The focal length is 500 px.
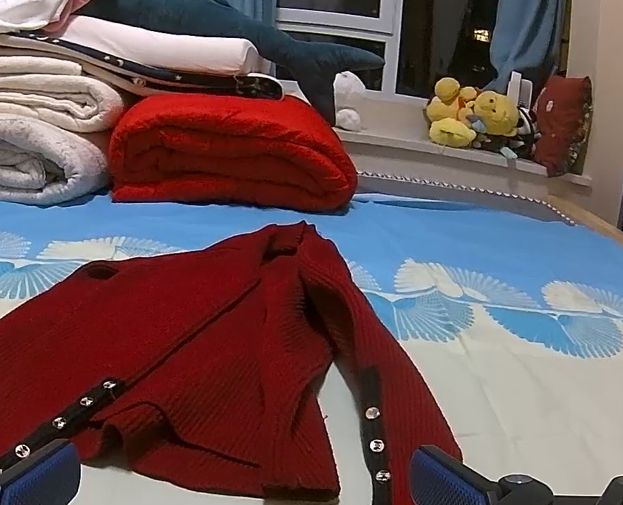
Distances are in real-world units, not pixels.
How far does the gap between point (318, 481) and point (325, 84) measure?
1.122 meters

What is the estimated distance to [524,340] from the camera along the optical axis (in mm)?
681

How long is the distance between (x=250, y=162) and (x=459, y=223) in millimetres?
541

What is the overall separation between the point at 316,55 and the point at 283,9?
3.947ft

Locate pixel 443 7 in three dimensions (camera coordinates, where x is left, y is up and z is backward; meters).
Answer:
(-0.700, 1.274, -2.332)

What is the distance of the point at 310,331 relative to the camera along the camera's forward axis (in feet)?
1.821

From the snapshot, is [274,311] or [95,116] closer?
[274,311]

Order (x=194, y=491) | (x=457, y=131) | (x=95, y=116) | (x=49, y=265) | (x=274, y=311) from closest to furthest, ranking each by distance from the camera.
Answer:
(x=194, y=491) → (x=274, y=311) → (x=49, y=265) → (x=95, y=116) → (x=457, y=131)

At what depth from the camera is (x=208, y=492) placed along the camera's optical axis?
353mm

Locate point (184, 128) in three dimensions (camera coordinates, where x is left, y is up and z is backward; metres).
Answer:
(0.274, 0.281, -1.076)

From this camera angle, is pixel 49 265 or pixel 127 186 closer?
pixel 49 265

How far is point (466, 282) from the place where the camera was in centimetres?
86.7

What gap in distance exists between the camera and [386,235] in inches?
42.25

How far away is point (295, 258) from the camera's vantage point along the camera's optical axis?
30.20 inches

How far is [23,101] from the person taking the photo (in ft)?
3.458

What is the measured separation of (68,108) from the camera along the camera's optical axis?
108.3cm

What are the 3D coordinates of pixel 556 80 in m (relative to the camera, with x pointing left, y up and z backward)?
(-0.962, 0.693, -1.736)

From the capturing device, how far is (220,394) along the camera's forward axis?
0.435 m

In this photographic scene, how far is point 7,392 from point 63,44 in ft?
3.261

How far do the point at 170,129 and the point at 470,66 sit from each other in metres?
1.828

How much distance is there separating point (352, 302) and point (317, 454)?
188 millimetres

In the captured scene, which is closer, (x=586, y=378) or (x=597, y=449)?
(x=597, y=449)

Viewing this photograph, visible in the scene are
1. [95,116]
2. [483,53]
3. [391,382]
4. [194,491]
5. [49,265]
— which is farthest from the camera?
[483,53]
